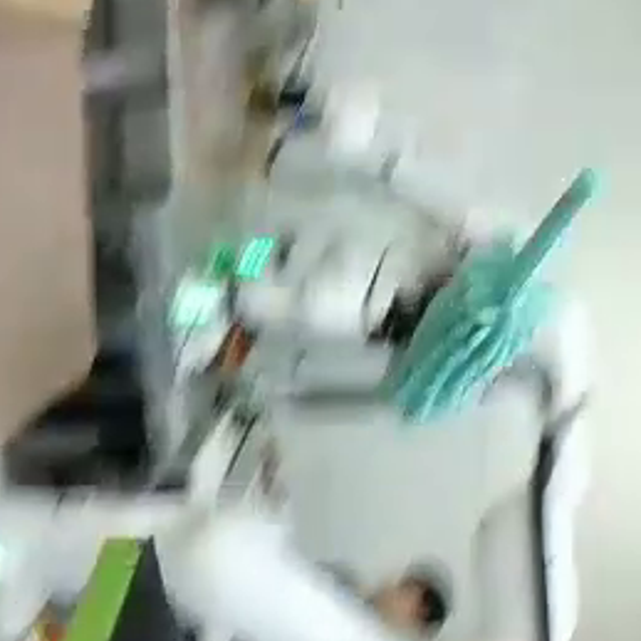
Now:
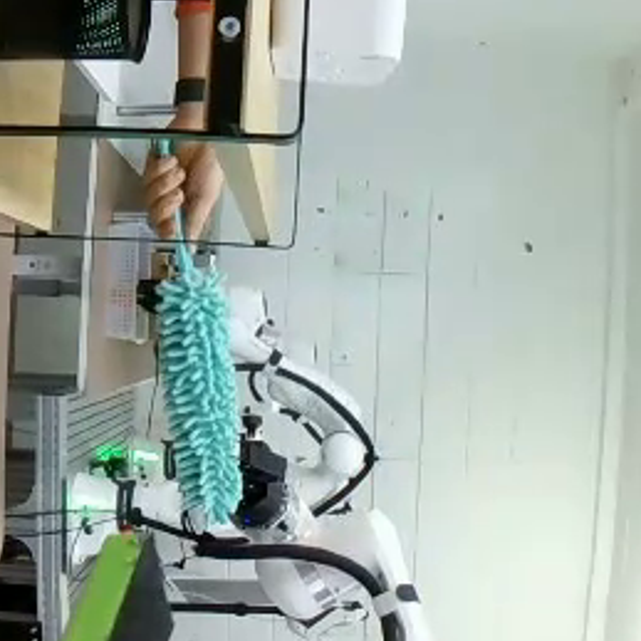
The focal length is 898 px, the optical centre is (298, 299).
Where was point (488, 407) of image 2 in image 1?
[599, 195]
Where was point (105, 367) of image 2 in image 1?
[204, 169]
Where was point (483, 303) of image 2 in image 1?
[590, 89]
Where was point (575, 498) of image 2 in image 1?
out of view
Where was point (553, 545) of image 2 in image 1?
out of view
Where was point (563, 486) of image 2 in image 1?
out of view
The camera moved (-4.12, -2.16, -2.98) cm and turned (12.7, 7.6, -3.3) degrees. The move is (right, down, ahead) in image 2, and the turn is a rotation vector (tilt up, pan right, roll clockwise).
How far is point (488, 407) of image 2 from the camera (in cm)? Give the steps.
In image 1: (599, 195)
Lens distortion: too large to triangulate
Estimated depth ~ 367.5 cm
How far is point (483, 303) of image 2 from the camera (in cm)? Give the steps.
In image 1: (590, 89)
Lens distortion: too large to triangulate
Estimated depth ~ 369.0 cm
